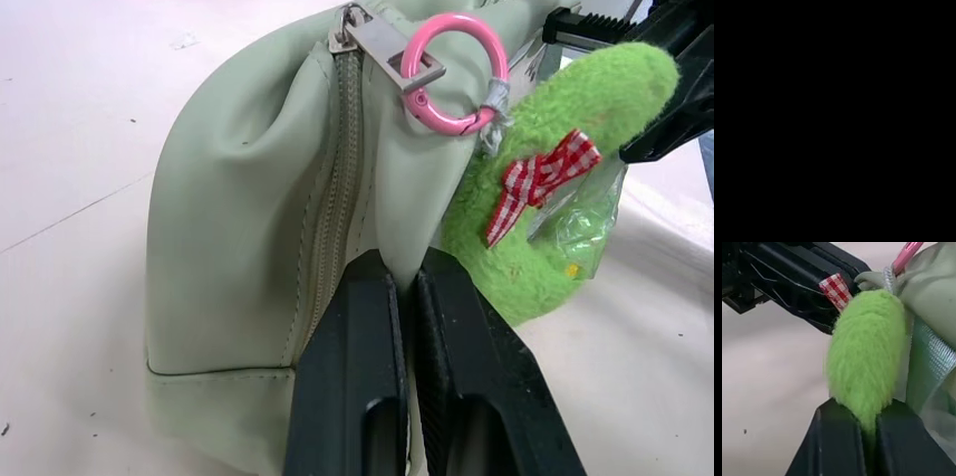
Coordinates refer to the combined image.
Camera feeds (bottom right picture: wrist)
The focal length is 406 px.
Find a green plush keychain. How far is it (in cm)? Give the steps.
Pixel: (867, 353)
Edges: (828, 349), (901, 368)
Apparent size = √((901 - 828)² + (368 - 349)²) = 75 px
Actual size ≈ 1.7 cm
Distance = focal length · actual size / apparent size = 406 · 1.7 / 75 = 9.2 cm
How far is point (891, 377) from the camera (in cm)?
8.9
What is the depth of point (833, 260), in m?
0.17
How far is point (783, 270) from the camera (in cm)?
15.9
